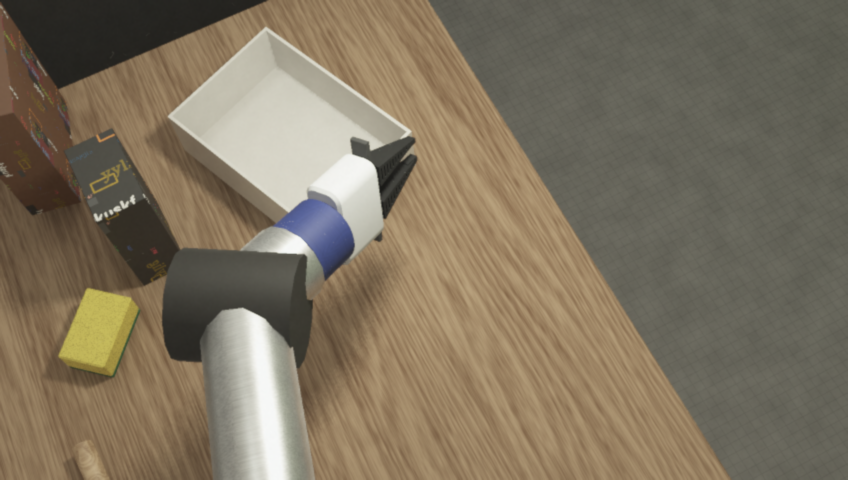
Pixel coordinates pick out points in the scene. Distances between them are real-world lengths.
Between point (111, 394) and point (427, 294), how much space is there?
389 mm

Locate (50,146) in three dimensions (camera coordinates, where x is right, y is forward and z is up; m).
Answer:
(-0.451, 1.263, 0.113)

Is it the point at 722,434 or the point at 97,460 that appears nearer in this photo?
the point at 97,460

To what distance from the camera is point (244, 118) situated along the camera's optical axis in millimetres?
1376

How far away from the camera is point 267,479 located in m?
0.754

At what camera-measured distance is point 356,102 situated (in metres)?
1.306

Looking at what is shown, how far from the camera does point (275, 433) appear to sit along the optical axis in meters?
0.784

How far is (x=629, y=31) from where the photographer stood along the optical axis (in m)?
2.370

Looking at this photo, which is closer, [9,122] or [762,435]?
[9,122]

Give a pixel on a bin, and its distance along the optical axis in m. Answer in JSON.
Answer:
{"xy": [277, 123], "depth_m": 1.370}

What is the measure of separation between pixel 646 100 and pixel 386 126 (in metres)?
1.138

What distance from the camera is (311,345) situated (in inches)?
48.65

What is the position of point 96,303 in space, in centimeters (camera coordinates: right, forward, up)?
(-38.6, 123.3, -7.5)

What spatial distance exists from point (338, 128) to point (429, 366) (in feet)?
1.138

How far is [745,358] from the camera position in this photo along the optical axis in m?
2.021

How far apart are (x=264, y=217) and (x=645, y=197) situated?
3.595 ft

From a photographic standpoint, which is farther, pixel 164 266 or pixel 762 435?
pixel 762 435

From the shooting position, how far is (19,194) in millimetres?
1286
